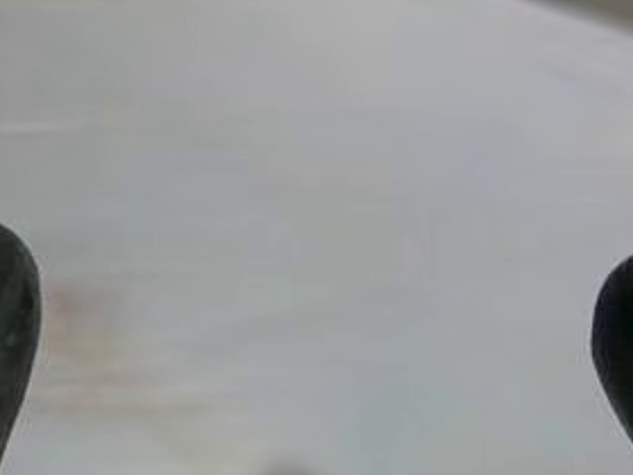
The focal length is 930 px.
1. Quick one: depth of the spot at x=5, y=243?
97 millimetres
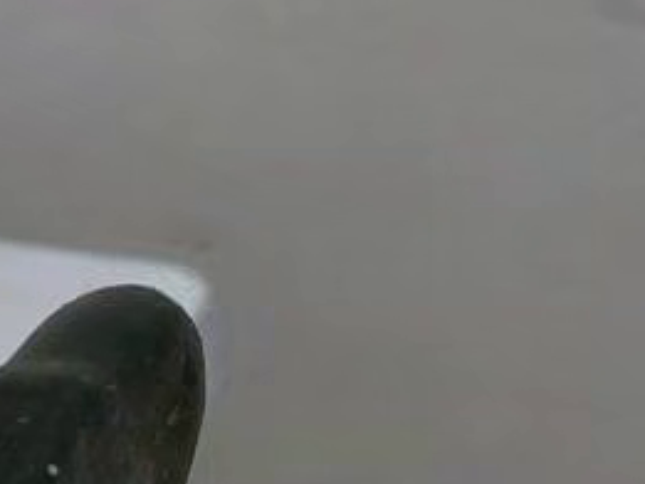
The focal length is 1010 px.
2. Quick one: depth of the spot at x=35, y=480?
69 millimetres
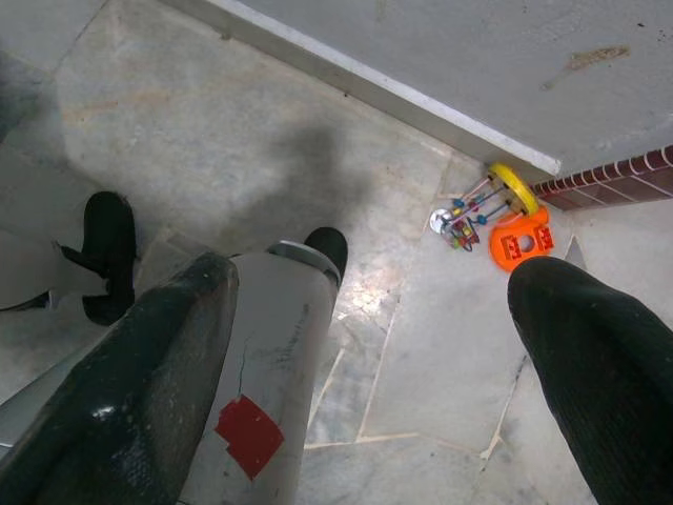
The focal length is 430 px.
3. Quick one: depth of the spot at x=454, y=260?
610 millimetres
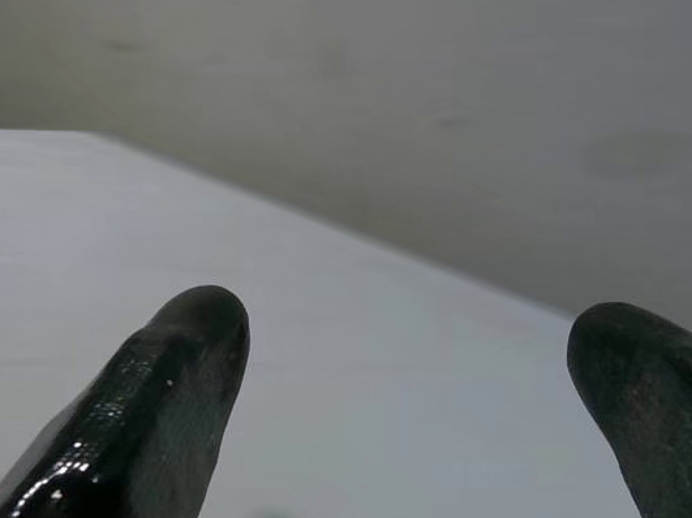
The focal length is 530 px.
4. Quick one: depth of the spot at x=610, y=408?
85 millimetres
